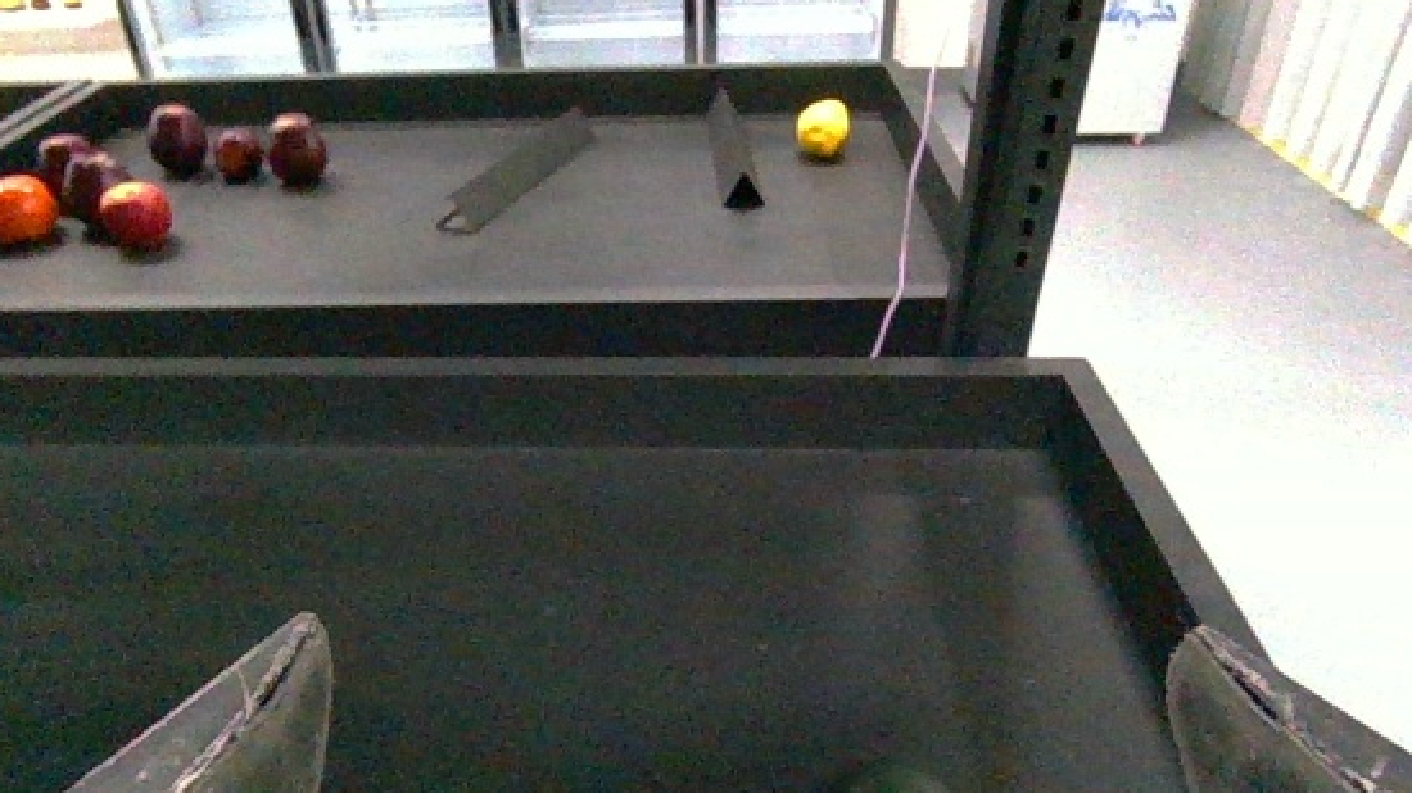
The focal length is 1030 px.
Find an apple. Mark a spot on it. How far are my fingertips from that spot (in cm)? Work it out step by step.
Where the fingertips would meet: at (746, 660), depth ≈ 10.0 cm
Apple: at (137, 214), depth ≈ 112.7 cm
Ahead = object depth - fingertip depth = 112.7 - 10.0 = 102.7 cm
Right of the fingertips ≈ -59.4 cm
Down from the fingertips ≈ -26.3 cm
Distance = √(ahead² + right² + down²) = √(102.7² + (-59.4)² + (-26.3)²) = 121.5 cm
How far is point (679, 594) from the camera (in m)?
0.674
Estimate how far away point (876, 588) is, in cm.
67.6
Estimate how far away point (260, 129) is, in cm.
136.7
